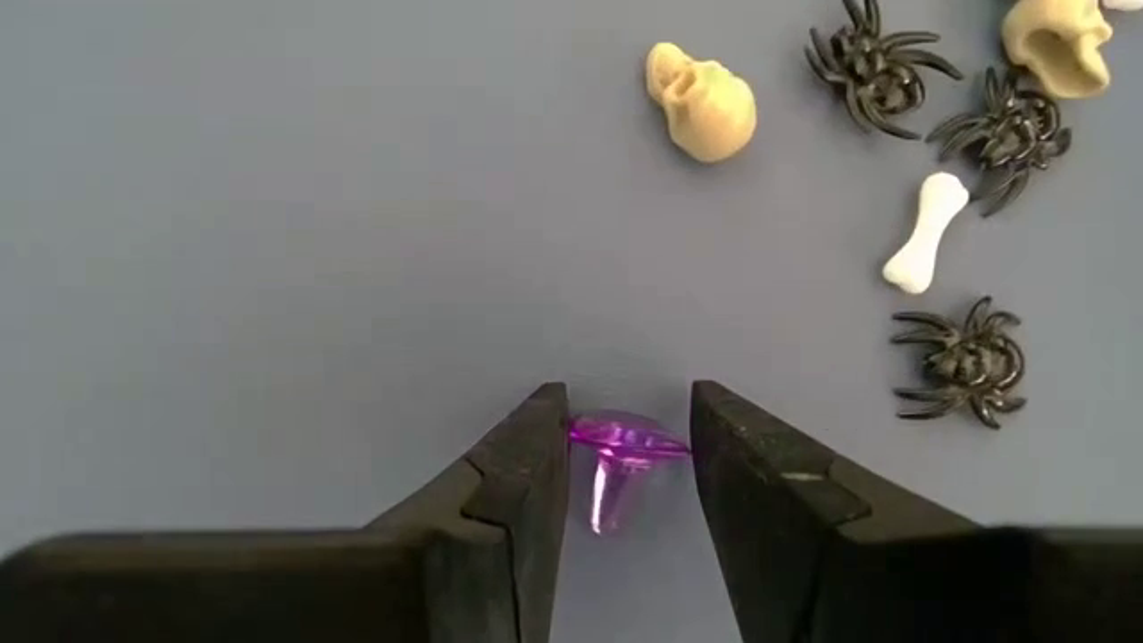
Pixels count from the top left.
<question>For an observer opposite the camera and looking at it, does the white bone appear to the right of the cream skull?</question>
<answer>No</answer>
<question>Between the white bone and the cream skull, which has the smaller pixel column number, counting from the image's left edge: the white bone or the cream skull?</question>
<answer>The cream skull</answer>
